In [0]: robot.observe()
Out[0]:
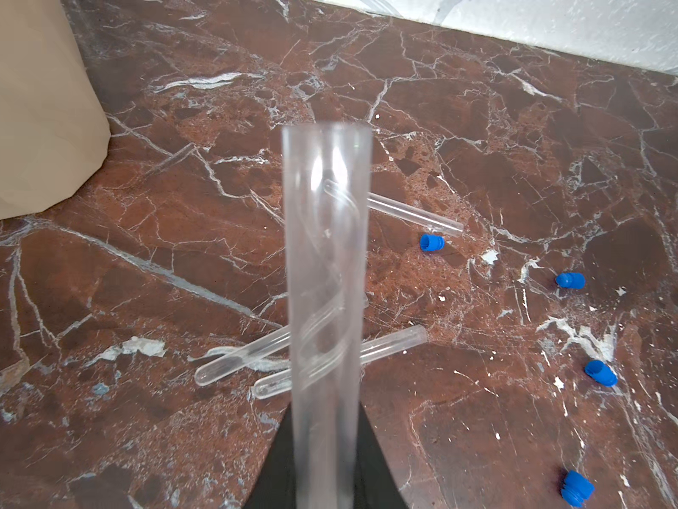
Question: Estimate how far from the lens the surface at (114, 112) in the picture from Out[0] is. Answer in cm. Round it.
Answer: 29 cm, roughly.

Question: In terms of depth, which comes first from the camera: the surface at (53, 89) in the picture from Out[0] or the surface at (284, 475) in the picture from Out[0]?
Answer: Should be the surface at (284, 475) in the picture from Out[0].

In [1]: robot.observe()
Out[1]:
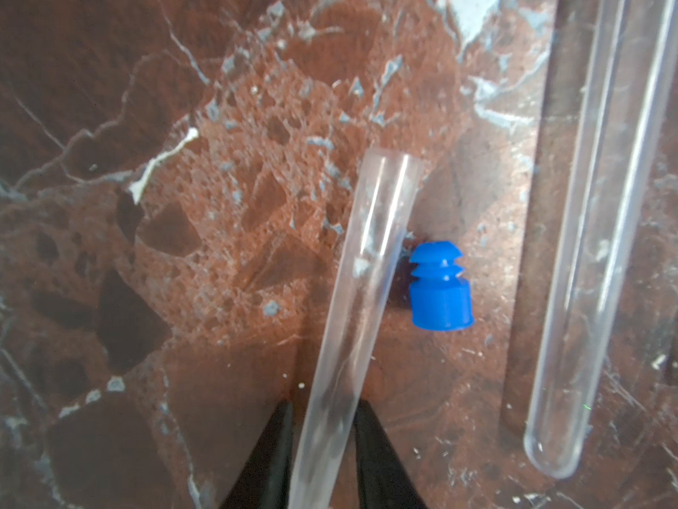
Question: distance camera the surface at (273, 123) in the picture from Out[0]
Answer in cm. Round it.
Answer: Roughly 32 cm from the viewpoint.

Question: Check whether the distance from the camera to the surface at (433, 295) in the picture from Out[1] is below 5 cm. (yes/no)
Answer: No

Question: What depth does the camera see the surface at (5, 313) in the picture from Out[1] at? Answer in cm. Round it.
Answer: Roughly 9 cm.

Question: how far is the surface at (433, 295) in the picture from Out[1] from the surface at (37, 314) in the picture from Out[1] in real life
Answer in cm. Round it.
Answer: Close to 12 cm.

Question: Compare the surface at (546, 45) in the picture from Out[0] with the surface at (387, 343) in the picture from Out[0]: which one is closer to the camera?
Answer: The surface at (387, 343) in the picture from Out[0] is the nearer one.

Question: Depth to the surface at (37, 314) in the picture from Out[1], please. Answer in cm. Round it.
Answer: Around 9 cm.

